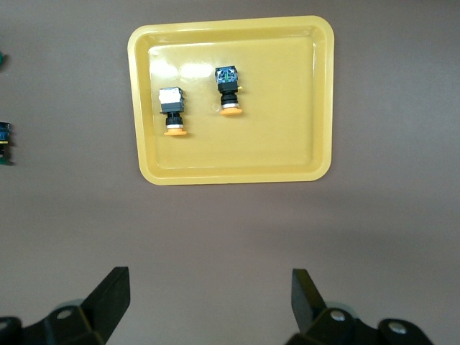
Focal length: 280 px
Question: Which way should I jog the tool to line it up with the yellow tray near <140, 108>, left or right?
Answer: Easy: left.

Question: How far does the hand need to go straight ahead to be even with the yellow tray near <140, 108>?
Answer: I'd say 33.1 cm.

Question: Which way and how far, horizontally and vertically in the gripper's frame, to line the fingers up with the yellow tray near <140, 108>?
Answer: It's 14.3 cm left and 13.5 cm up.

